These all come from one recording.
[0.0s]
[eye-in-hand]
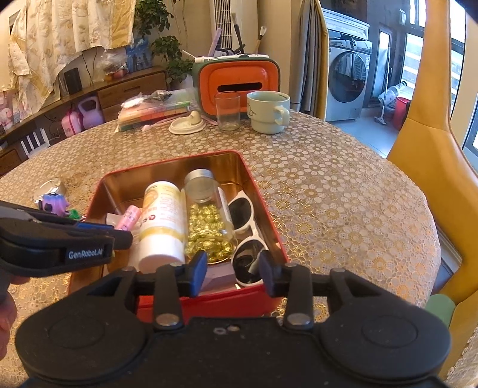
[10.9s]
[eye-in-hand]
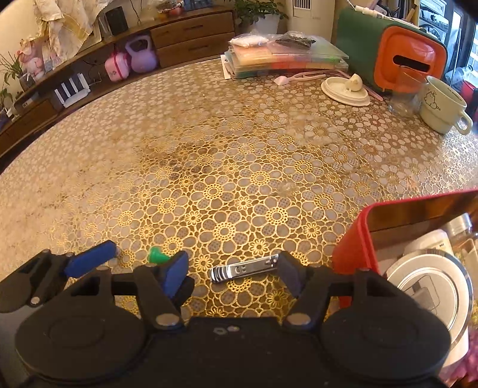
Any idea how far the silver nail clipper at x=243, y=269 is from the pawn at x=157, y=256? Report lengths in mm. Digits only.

73

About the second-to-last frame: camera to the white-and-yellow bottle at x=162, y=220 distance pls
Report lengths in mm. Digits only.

206

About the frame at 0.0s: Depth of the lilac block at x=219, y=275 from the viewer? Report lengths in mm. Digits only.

187

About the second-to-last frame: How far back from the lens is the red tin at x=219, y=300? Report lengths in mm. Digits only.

141

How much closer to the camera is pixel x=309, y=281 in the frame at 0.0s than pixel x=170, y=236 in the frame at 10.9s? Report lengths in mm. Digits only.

120

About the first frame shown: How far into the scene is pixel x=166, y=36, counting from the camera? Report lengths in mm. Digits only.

1285

